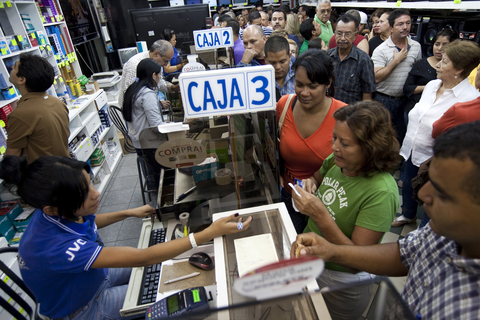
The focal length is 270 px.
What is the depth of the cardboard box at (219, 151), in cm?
153.4
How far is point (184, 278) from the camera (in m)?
1.31
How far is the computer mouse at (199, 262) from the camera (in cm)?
135.6
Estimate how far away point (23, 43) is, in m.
2.98
